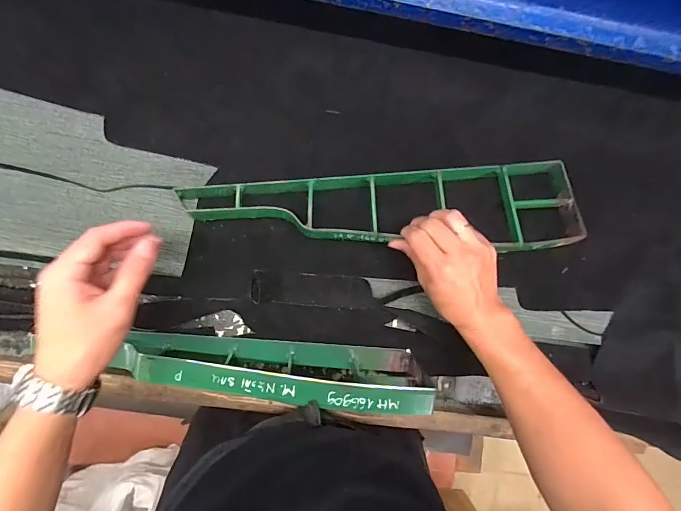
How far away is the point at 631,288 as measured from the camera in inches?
20.56

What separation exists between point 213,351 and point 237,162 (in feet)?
0.791

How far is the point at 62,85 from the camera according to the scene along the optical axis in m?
0.448

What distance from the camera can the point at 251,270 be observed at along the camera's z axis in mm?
472

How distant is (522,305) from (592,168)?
20.9cm

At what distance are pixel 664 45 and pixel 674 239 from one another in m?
0.256

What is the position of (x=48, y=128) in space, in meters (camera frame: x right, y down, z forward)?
(-0.347, -0.150, 0.451)

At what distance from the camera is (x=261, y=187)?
17.54 inches

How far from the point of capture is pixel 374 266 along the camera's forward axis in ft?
1.571

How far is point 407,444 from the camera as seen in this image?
49.5 centimetres

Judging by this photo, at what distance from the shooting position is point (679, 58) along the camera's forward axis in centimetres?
39.7

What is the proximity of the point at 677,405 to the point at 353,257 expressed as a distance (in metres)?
0.487

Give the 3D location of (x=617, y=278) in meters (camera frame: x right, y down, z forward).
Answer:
(0.377, 0.032, 0.516)

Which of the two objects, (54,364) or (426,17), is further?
(426,17)

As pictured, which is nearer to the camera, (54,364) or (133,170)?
(54,364)

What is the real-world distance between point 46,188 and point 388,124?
425 mm

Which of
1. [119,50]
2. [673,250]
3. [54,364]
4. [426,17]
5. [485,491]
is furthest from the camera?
[485,491]

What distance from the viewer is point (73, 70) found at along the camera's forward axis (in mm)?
444

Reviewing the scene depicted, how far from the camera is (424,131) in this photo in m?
0.512

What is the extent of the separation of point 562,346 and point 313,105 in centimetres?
46.8

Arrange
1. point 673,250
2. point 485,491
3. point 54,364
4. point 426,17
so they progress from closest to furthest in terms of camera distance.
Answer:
point 54,364 → point 426,17 → point 673,250 → point 485,491

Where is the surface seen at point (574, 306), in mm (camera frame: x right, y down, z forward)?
(316, 69, 513)

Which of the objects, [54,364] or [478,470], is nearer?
[54,364]
